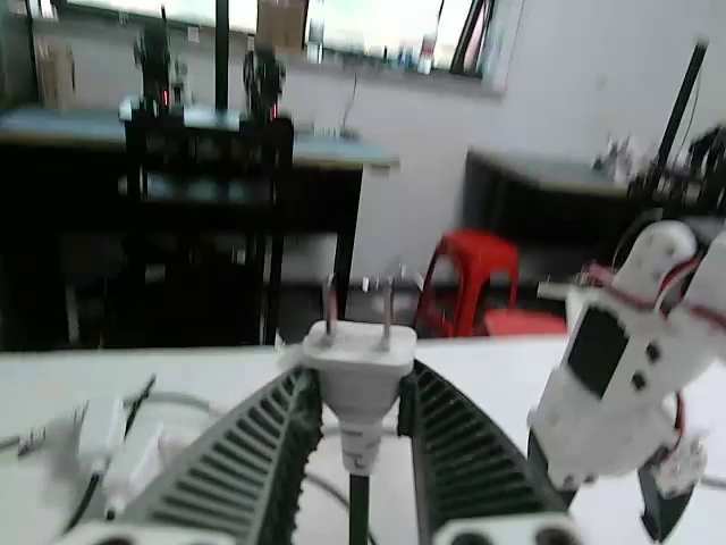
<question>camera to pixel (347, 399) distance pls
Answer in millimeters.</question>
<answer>The camera is 123 mm from pixel (347, 399).</answer>
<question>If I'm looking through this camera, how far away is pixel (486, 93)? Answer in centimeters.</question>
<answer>About 189.1 cm.</answer>
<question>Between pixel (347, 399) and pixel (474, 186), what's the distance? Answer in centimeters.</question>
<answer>I'd say 199.7 cm.</answer>
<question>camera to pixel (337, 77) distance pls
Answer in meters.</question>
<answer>1.766 m or so.</answer>
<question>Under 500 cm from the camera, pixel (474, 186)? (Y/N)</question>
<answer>Y.</answer>
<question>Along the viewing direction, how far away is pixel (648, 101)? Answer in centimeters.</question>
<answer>Estimated at 202.3 cm.</answer>
